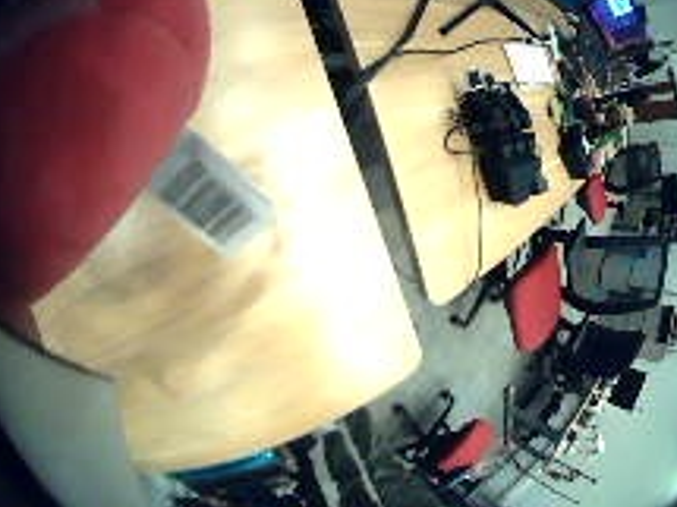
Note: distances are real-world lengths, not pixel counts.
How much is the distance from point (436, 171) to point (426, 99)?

11.0cm

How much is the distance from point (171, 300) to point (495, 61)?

63.3cm

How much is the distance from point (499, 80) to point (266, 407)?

64.2cm

